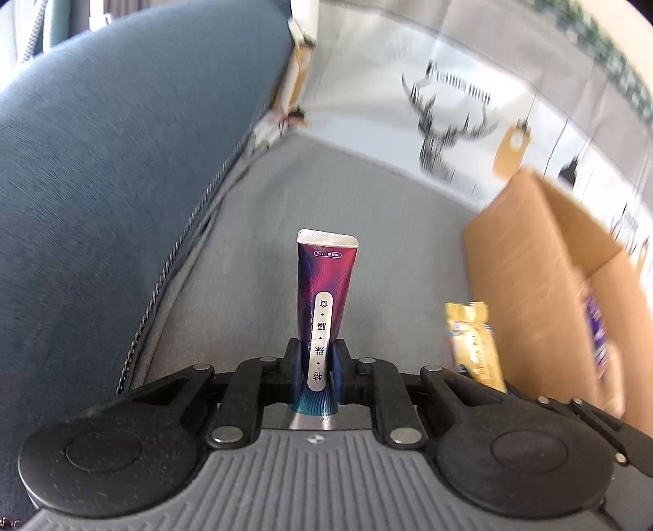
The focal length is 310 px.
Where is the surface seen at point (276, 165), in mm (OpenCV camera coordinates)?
(-48, -124, 332)

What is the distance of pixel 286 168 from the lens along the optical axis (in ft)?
1.10

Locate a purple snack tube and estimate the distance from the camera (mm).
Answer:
(325, 294), 158 mm

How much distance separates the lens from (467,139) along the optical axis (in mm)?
449

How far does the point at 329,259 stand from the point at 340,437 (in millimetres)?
116

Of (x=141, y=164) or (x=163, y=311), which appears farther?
(x=163, y=311)

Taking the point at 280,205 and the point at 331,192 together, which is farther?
the point at 331,192

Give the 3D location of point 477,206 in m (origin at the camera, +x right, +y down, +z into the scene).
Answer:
(0.245, -0.103, 0.413)

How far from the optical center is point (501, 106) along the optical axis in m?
0.41

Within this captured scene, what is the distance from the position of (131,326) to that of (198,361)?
0.06 meters

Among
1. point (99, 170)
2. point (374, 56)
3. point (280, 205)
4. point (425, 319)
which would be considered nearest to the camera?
point (99, 170)

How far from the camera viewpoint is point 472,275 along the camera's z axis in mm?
324

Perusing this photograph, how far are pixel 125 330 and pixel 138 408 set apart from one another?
0.09m

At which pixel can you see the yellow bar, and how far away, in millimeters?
[469, 343], 155 millimeters

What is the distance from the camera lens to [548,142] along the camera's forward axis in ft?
1.41

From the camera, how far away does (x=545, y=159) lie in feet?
1.48

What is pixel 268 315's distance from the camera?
234 mm

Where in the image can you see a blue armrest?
(102, 184)

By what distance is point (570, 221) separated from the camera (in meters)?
0.30

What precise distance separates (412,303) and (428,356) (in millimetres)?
55
